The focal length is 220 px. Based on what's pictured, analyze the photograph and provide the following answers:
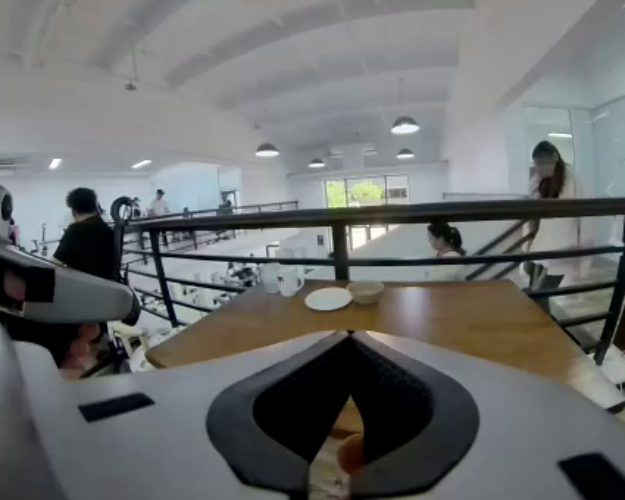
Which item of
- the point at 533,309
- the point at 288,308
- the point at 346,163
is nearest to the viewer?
the point at 533,309

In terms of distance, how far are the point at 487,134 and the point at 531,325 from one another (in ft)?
11.998

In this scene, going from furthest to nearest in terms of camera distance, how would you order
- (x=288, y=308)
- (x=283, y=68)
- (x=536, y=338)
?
(x=283, y=68) → (x=288, y=308) → (x=536, y=338)

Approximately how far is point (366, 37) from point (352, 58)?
0.453m

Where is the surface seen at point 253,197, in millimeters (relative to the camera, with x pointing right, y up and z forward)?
(-1372, 1171, 5124)

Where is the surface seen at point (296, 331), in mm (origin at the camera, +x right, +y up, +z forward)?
(-46, -216, 597)

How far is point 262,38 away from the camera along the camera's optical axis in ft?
7.933

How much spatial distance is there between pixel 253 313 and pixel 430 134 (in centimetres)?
533.6

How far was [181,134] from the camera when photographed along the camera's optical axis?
366.1 cm

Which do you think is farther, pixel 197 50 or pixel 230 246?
pixel 230 246

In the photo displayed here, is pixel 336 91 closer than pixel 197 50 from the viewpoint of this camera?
No

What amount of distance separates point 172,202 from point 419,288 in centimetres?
488.2

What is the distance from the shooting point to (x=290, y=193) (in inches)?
216.98

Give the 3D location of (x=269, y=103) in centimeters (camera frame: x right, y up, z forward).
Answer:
(-94.1, 281.5, 392.0)

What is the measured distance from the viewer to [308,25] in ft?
7.198

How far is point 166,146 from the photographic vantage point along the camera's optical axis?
354.3 centimetres

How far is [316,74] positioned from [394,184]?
2.878 metres

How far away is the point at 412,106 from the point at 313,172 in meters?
2.749

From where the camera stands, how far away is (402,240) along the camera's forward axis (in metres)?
2.078

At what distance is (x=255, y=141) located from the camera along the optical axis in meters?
4.682

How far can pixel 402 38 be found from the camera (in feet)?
7.284

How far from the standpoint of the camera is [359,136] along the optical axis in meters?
4.696
